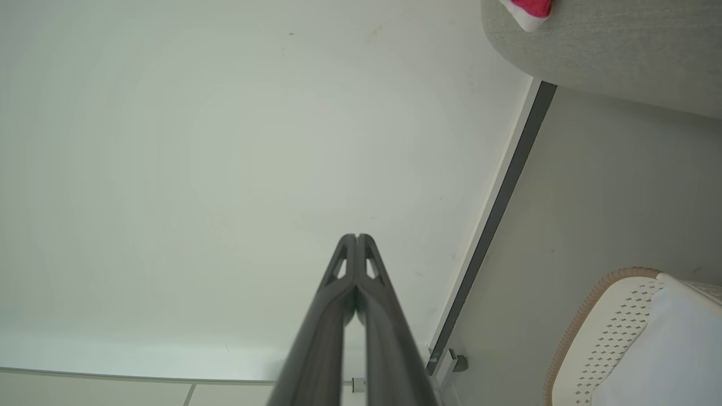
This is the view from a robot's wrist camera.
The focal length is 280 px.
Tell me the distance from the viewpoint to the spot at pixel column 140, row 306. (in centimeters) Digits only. 88.3
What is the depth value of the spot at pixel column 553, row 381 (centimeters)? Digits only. 41.6
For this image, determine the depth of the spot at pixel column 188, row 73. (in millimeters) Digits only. 555
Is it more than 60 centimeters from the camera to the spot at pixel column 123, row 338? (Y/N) Y
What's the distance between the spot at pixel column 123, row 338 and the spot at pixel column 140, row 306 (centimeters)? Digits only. 20.5
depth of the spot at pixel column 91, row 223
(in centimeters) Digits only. 71.3
